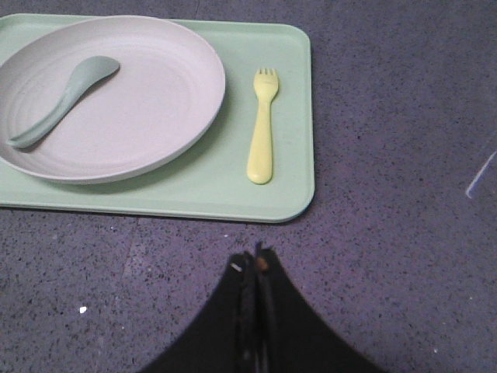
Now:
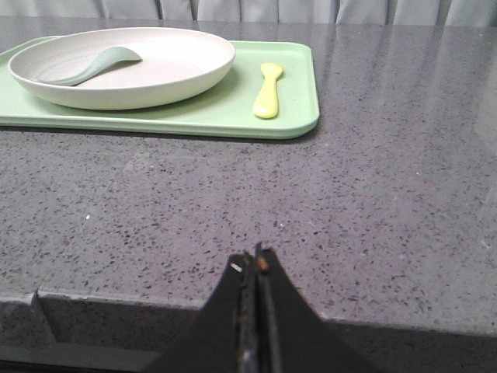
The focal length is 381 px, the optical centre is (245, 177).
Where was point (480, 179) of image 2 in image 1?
[463, 283]
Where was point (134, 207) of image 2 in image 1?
[139, 338]
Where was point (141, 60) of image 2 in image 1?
[121, 67]
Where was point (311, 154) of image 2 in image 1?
[305, 243]
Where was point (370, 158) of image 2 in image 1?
[362, 248]
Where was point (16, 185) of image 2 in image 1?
[24, 304]
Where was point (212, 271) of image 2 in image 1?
out of view
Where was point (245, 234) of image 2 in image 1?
out of view
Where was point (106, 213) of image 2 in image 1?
[114, 347]
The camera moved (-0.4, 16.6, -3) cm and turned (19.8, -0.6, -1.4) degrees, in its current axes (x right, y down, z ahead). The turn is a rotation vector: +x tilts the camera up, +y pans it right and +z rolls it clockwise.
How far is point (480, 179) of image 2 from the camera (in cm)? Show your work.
Same point in image 1: (463, 283)
Lens distortion: small
Corrected for the turn = (463, 283) rotated by (-19.8, 0.6, 1.4) degrees = (504, 456)
Parallax in y = 456 − 179 = 277 px
Pixels from centre = 456 − 177 = 279 px
Depth = (focal length × move down − pixels from centre × move ahead) / parallax = (381 × 16.6 − 279 × (-3)) / 277 = (6324.6 − (-837)) / 277 = 7161.6 / 277 = 25.9 cm
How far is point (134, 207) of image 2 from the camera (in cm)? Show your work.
Same point in image 1: (139, 338)
Lens distortion: small
Corrected for the turn = (139, 338) rotated by (-19.8, 0.6, 1.4) degrees = (111, 524)
Parallax in y = 524 − 207 = 317 px
Pixels from centre = 524 − 177 = 347 px
Depth = (focal length × move down − pixels from centre × move ahead) / parallax = (381 × 16.6 − 347 × (-3)) / 317 = (6324.6 − (-1041)) / 317 = 7365.6 / 317 = 23.2 cm
